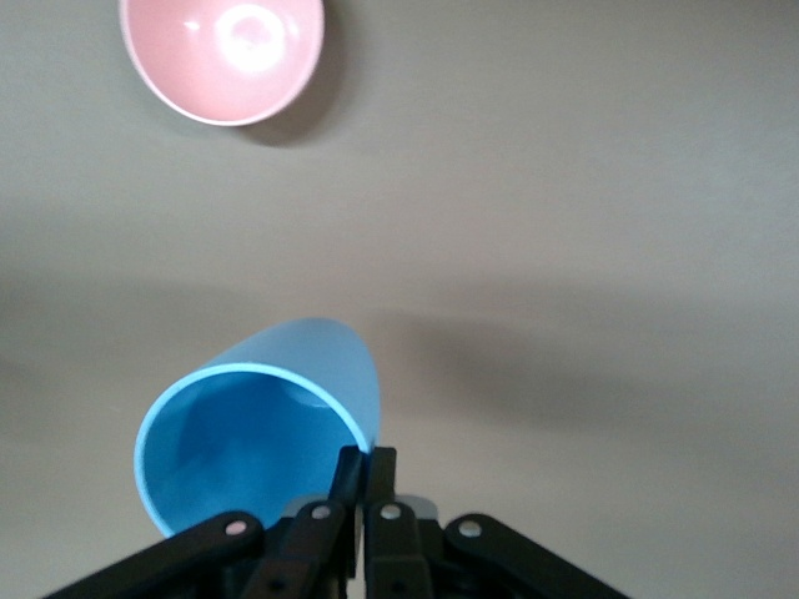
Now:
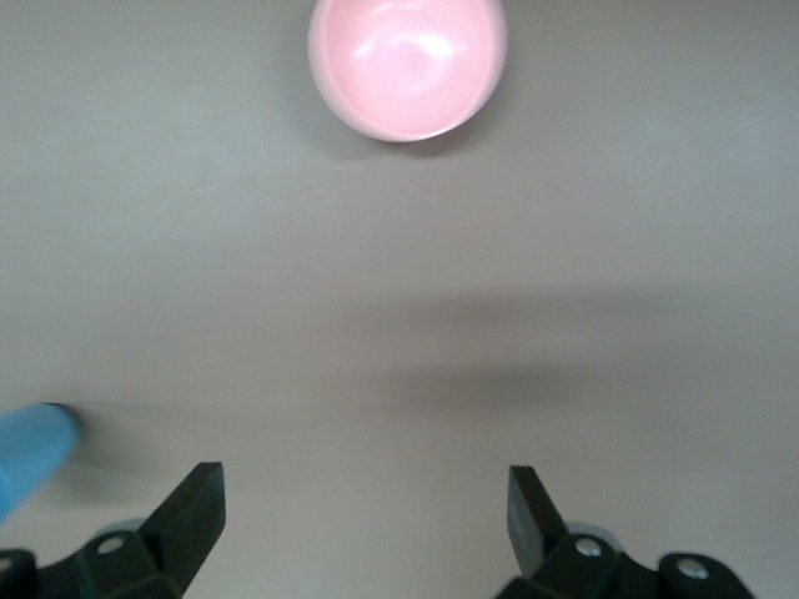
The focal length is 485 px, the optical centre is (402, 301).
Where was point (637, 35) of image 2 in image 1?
[511, 40]
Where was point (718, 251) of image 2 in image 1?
[577, 295]
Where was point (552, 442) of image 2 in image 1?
hidden
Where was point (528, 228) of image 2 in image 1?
[368, 238]
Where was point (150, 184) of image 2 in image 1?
out of view
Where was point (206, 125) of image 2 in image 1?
[36, 76]
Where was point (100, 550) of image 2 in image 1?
on the gripper
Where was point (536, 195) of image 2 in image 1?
[379, 203]
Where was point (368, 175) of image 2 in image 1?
[202, 155]
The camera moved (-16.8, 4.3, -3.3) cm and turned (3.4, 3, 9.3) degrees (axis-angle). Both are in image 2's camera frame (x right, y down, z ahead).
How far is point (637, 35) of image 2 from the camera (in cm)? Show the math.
Same point in image 1: (511, 40)
Lens distortion: small
Corrected for the turn = (511, 40) rotated by (-3.4, -3, -9.3) degrees = (442, 66)
Parallax in x = 442 − 637 = -195 px
Pixels from centre = 442 − 402 = 40 px
Depth = (focal length × move right − pixels from centre × move ahead) ÷ parallax = (485 × (-16.8) − 40 × (-3.3)) ÷ (-195) = (-8148 − (-132)) ÷ (-195) = -8016 ÷ (-195) = 41.1 cm
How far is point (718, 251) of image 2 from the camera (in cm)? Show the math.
Same point in image 1: (577, 295)
Lens distortion: small
Corrected for the turn = (577, 295) rotated by (-3.4, -3, -9.3) degrees = (548, 298)
Parallax in x = 548 − 718 = -170 px
Pixels from centre = 548 − 402 = 146 px
Depth = (focal length × move right − pixels from centre × move ahead) ÷ parallax = (485 × (-16.8) − 146 × (-3.3)) ÷ (-170) = (-8148 − (-481.8)) ÷ (-170) = -7666.2 ÷ (-170) = 45.1 cm
